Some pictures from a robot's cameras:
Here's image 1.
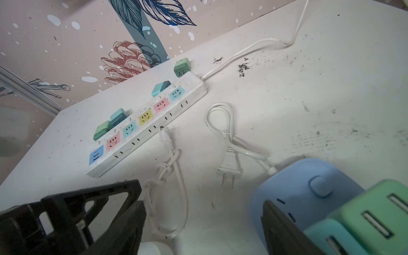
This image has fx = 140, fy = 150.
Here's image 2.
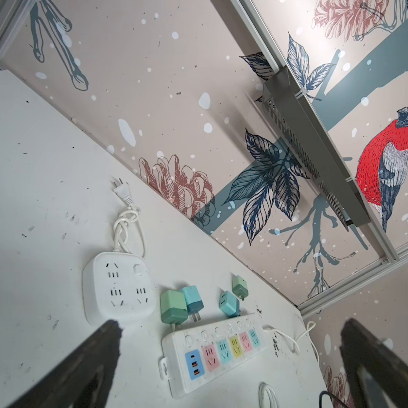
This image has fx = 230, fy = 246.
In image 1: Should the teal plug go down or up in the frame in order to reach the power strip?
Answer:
Down.
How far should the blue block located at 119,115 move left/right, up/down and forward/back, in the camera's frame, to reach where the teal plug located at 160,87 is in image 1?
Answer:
Right 10.6 cm, up 6.9 cm and forward 0.2 cm.
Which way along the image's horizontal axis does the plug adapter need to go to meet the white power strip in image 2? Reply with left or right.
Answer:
Right.
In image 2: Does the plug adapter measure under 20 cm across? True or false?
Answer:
True.
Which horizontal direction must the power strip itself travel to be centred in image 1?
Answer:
Right.
